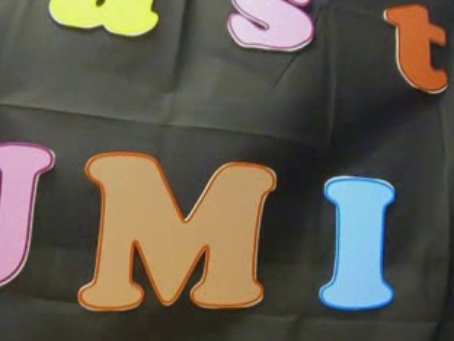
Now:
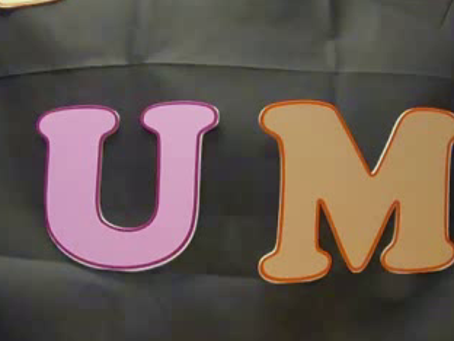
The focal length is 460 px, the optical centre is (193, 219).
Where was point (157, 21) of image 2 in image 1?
[16, 62]
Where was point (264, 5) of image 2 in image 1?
[115, 53]
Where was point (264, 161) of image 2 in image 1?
[90, 202]
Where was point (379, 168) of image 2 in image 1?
[192, 216]
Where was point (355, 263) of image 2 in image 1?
[166, 296]
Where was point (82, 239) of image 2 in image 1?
out of view
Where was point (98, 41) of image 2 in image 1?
out of view
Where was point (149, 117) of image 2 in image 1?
out of view
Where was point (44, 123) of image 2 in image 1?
out of view
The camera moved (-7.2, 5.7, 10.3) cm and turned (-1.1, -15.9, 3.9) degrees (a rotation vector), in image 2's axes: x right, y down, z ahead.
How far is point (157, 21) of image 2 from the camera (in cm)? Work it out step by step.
Match in image 1: (16, 62)
Lens distortion: too large to triangulate
Depth ≈ 73.6 cm
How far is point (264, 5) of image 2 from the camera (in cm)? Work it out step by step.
Match in image 1: (115, 53)
Lens distortion: too large to triangulate
Depth ≈ 71.8 cm
